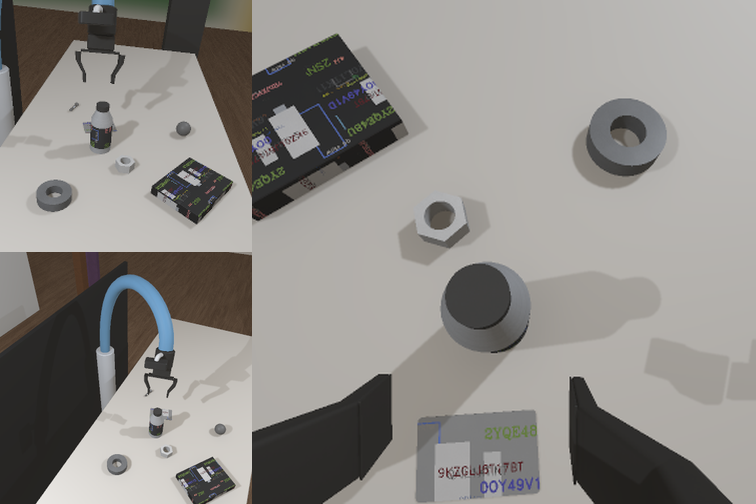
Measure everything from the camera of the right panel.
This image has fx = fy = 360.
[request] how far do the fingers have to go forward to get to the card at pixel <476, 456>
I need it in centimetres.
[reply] 12.8
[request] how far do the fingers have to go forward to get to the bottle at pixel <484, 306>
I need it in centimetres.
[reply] 4.4
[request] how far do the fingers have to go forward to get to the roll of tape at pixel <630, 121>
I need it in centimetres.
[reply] 21.2
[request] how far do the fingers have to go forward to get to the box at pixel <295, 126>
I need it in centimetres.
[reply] 17.9
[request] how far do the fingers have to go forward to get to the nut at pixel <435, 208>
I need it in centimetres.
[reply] 17.6
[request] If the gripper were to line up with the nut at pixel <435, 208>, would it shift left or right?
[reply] left
